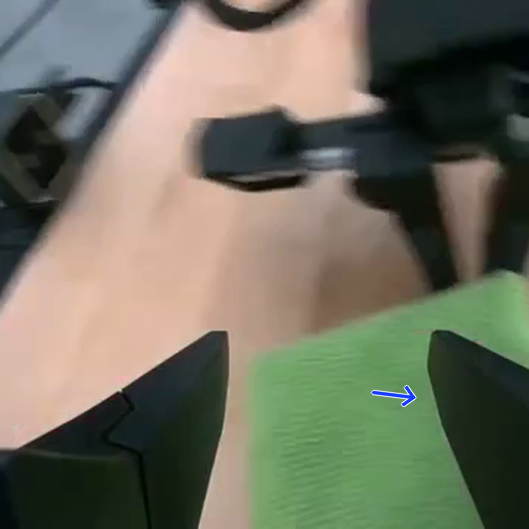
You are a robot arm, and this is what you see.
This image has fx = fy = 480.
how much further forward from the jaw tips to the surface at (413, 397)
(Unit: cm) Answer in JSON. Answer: {"value_cm": 2}
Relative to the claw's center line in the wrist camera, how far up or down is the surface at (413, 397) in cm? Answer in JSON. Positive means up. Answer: {"up_cm": -3}
